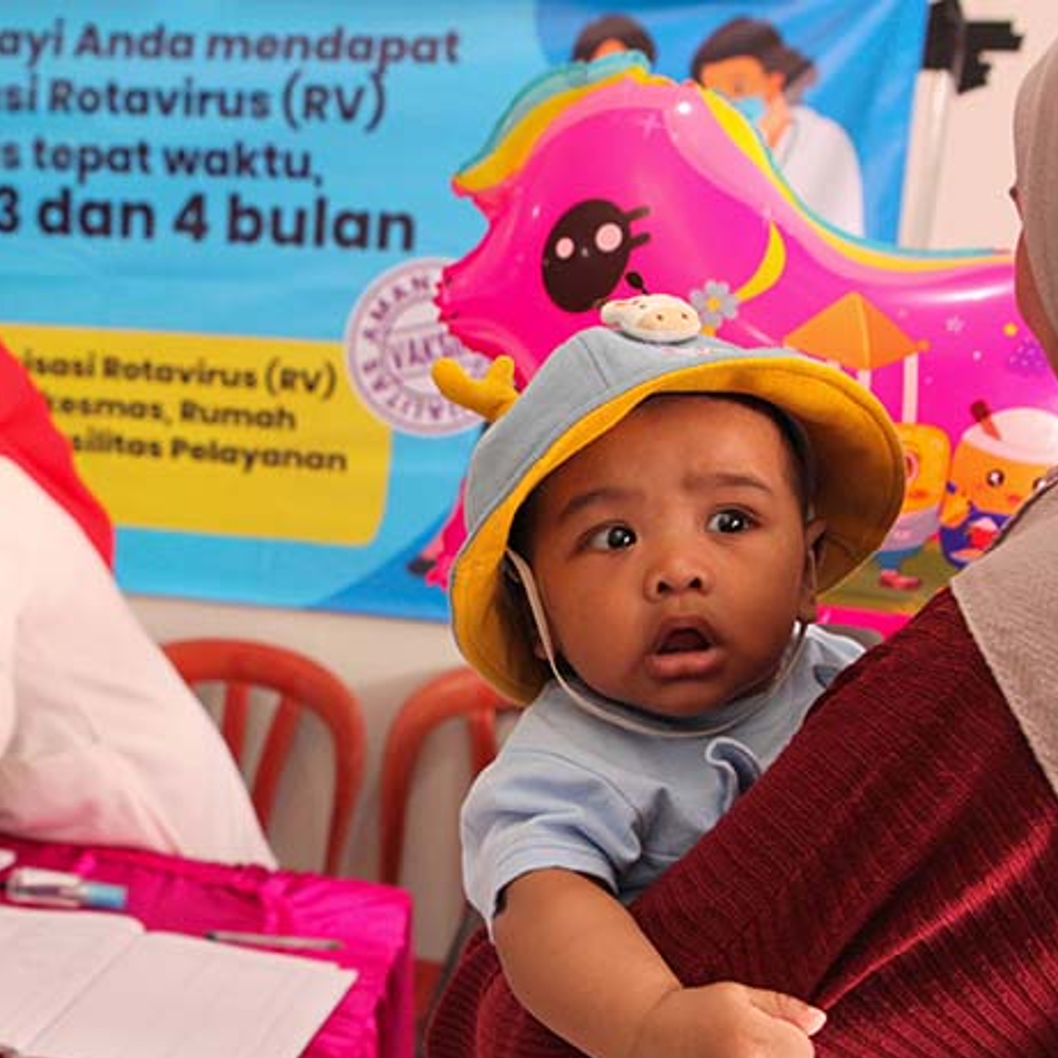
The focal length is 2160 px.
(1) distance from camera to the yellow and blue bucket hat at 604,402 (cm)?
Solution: Around 103.2 cm.
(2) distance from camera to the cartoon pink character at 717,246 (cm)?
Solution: Around 142.9 cm.
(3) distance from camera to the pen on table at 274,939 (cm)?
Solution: Around 166.6 cm.
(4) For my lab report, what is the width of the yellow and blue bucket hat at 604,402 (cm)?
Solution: I'd say 20.7 cm.
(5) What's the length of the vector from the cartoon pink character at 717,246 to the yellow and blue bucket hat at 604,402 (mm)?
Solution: Roughly 443 mm.
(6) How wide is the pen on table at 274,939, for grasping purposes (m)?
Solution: 0.011 m
